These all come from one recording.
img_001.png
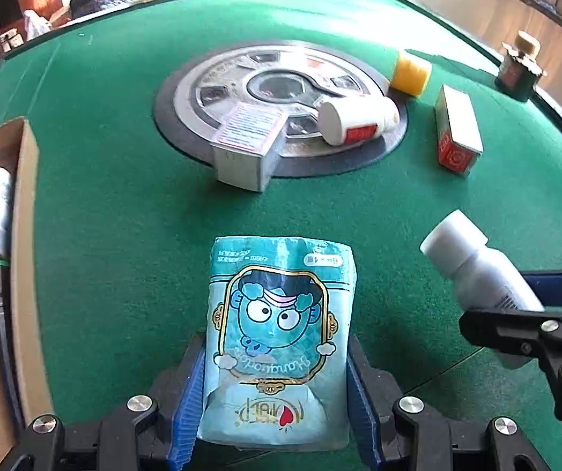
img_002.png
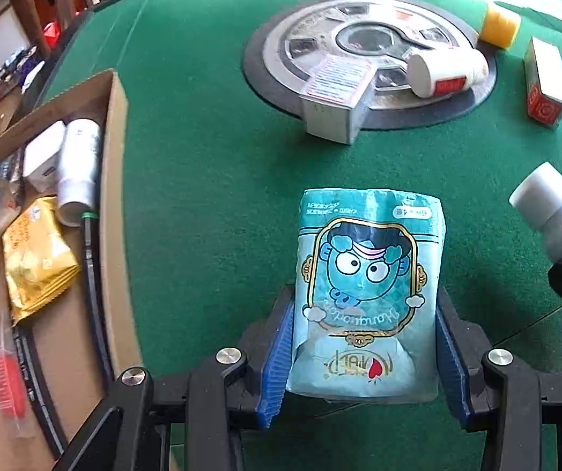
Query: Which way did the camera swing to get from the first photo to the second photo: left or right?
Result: left
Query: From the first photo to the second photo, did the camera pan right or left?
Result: left
